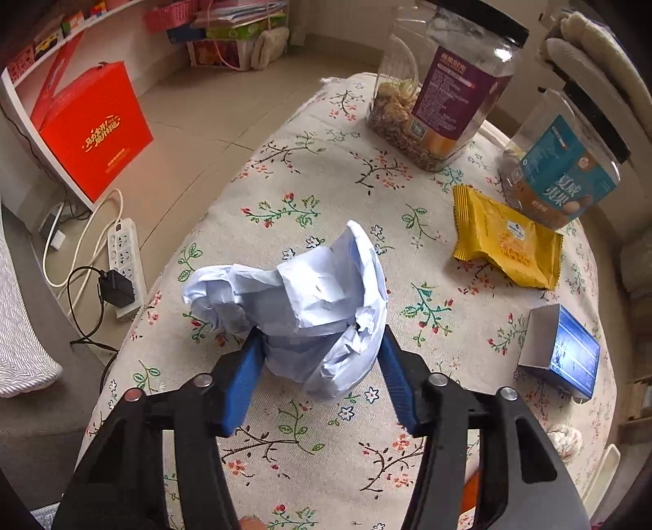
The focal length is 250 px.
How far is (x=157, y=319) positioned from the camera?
0.433ft

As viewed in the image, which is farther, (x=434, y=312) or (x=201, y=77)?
(x=201, y=77)

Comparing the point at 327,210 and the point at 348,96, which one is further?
the point at 348,96

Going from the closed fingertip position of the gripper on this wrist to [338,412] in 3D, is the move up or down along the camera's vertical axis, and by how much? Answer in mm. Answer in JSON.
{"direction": "down", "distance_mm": 47}

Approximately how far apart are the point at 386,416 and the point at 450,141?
20.5 centimetres

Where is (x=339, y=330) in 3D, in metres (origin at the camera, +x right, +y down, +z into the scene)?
(0.007, 0.023, 0.093)

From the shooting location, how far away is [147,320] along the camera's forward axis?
131 millimetres

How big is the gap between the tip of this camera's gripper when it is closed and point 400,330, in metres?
0.053

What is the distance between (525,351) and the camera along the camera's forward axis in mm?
145

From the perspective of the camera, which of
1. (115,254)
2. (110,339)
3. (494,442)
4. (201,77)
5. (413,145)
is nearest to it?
(494,442)

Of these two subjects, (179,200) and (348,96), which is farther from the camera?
(179,200)

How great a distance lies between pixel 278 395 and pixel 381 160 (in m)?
0.193

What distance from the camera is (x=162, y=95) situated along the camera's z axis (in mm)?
635

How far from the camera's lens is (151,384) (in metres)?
0.118

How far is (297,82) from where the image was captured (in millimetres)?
686

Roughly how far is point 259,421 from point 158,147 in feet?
2.361

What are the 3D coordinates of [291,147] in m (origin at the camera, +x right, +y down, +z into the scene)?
(-0.026, -0.104, 0.195)

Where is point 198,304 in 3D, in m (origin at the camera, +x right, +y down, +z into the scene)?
(-0.052, 0.014, 0.097)

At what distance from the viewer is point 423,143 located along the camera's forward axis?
0.179 m

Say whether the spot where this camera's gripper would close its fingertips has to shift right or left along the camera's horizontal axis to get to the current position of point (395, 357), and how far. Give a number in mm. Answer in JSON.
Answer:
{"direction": "right", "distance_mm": 29}

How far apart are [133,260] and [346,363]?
471 mm

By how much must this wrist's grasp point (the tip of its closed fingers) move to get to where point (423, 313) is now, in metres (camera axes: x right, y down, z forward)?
(0.068, -0.006, 0.024)

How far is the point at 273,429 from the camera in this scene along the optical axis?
120 millimetres

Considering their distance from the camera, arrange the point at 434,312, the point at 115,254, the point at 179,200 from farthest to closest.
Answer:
the point at 179,200 > the point at 115,254 > the point at 434,312

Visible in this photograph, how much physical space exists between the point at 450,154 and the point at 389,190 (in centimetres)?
7.3

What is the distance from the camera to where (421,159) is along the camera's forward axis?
193 millimetres

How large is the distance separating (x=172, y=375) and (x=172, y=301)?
0.153ft
